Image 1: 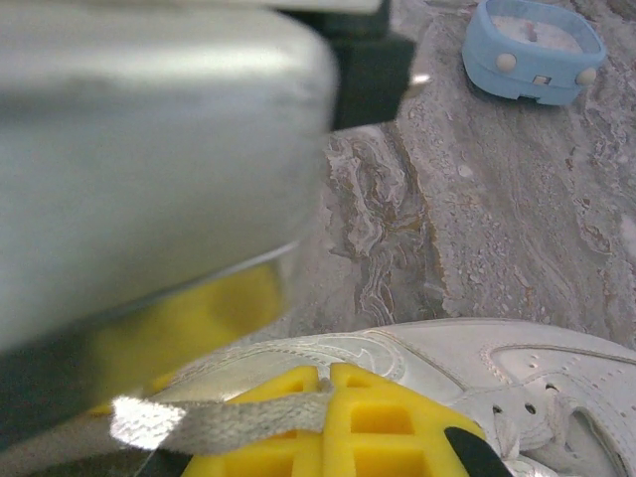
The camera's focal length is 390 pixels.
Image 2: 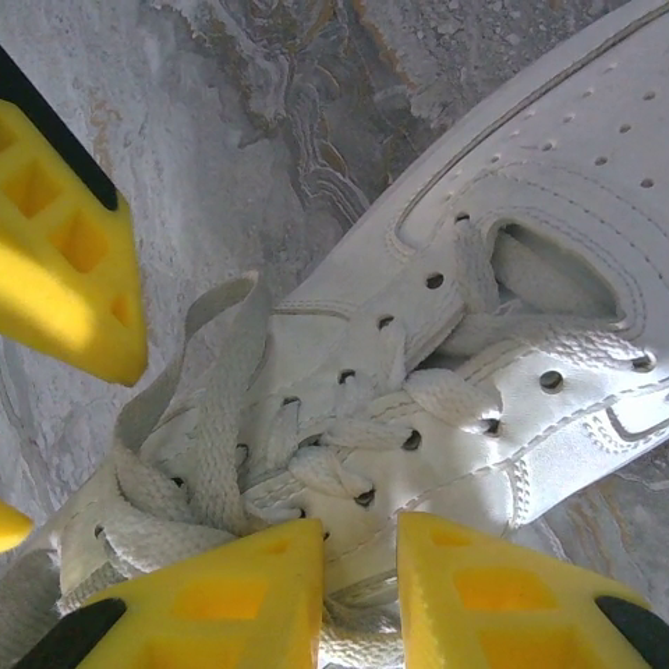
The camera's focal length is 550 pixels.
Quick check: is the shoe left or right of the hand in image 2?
right
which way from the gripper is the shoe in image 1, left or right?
right
